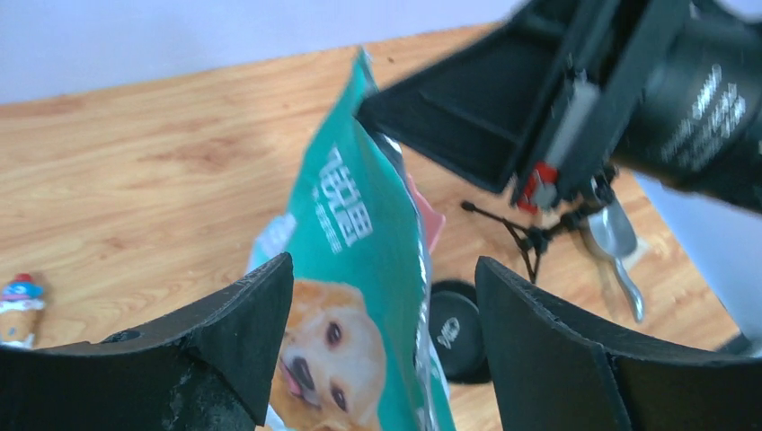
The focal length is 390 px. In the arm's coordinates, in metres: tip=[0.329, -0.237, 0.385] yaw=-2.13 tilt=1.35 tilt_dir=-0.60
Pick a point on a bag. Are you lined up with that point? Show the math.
Bag: pixel (329, 231)
Spot straight below the gripper: (329, 363)
Error right in the image ≈ -0.020 m
Error up in the image ≈ 0.044 m
Image right, in the arm's axes = (cos(yaw), sin(yaw)) = (cos(-2.13), sin(-2.13)) = (-0.531, -0.848)
Image up, in the arm's axes = (-sin(yaw), cos(yaw)) = (0.848, -0.531)
Move = error right × image right + error up × image up = -0.020 × (-0.531, -0.848) + 0.044 × (0.848, -0.531) = (0.048, -0.006) m
New position = tip + move = (0.329, -0.237) + (0.048, -0.006) = (0.377, -0.243) m
Distance to move = √(0.048² + (-0.006)²) = 0.048 m
Lined up (within 0.02 m)? 0.048 ≥ 0.02, so no
